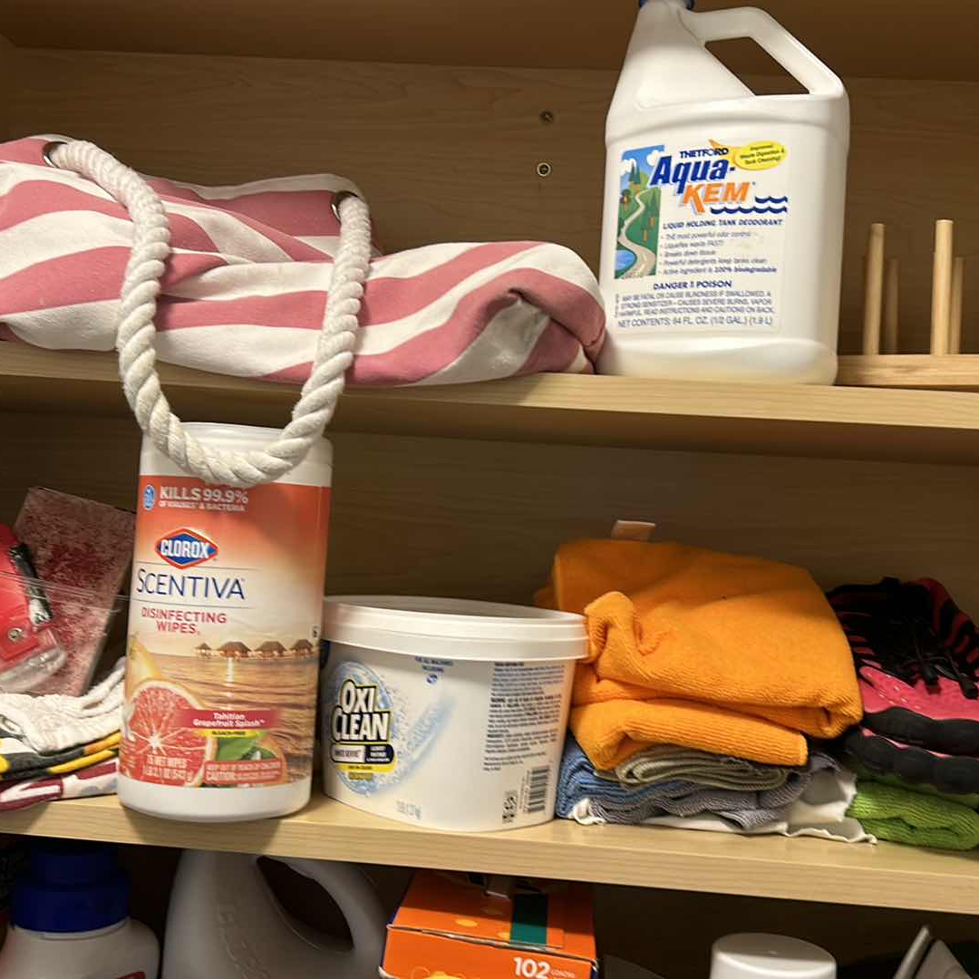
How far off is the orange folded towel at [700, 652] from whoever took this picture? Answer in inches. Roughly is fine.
about 35 inches
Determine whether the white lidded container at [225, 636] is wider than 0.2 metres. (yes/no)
no
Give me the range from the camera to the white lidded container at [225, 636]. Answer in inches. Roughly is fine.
about 32 inches
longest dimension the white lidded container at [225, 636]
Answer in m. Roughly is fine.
about 0.21 metres
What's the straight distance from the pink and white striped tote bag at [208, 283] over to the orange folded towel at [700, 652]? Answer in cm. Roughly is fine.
about 35 centimetres
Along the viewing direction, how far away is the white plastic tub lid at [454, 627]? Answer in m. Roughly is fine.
about 0.85 metres
